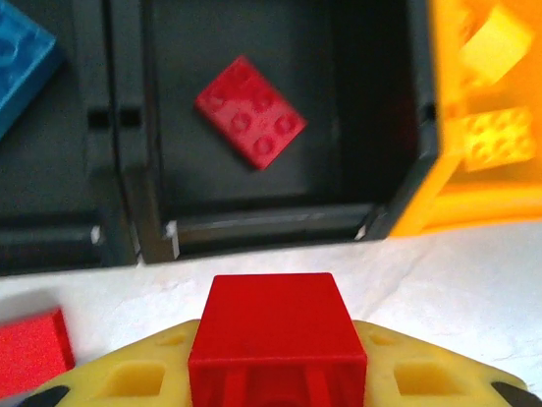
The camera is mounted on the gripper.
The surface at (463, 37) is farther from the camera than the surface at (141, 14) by 9.2 centimeters.
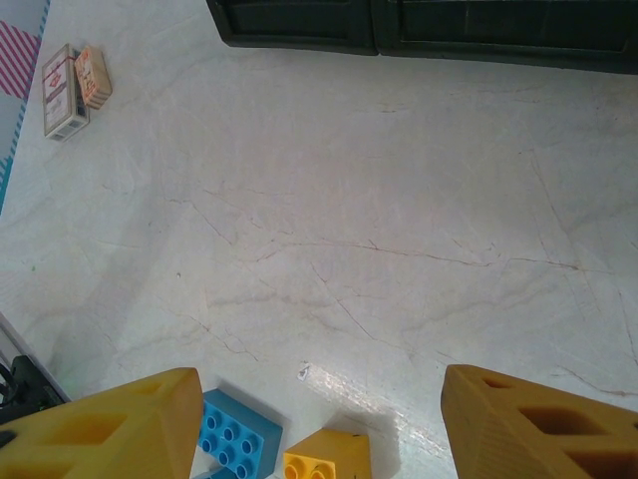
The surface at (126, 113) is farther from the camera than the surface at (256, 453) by 14.0 centimeters.
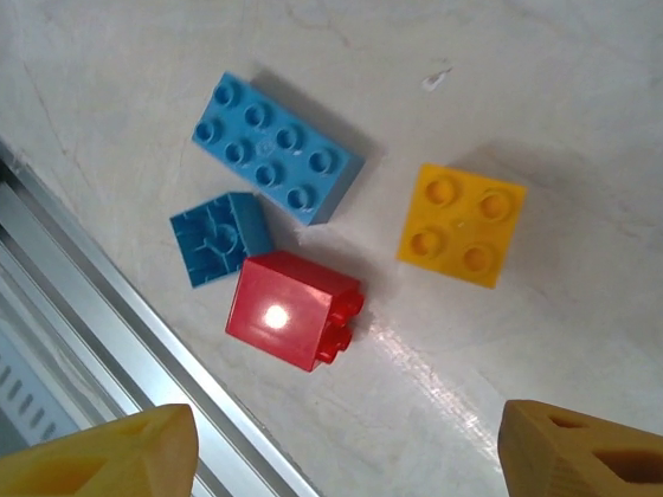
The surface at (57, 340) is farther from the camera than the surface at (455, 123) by 8.3 centimeters.
